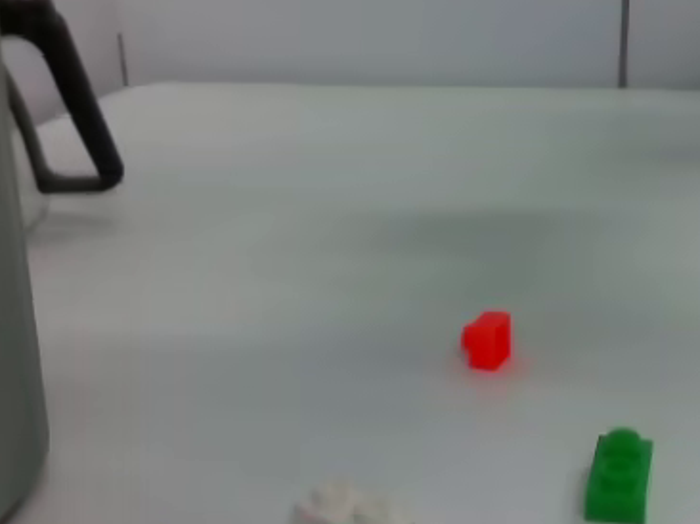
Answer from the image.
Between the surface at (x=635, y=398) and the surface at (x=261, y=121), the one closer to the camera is the surface at (x=635, y=398).
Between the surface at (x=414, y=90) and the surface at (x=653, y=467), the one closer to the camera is the surface at (x=653, y=467).
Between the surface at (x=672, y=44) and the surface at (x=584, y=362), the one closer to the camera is the surface at (x=584, y=362).
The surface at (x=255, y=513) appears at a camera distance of 31.9 cm.
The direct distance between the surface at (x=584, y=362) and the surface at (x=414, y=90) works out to 45.8 cm.
